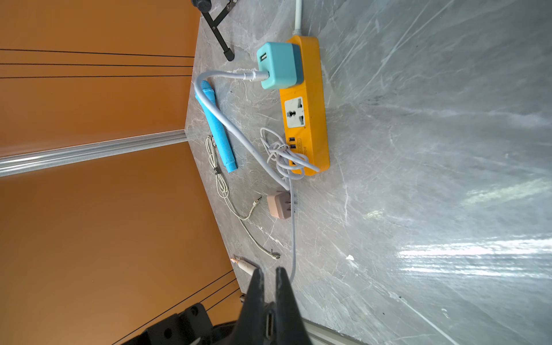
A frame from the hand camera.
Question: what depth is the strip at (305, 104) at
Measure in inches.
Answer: 9.2 inches.

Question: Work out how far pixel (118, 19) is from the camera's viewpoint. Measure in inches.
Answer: 17.3 inches.

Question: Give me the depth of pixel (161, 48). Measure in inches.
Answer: 21.3 inches.

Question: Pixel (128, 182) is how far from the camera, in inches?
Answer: 30.7 inches.

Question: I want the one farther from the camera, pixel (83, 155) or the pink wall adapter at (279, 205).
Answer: Pixel (83, 155).

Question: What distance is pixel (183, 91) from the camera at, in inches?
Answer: 28.1 inches.

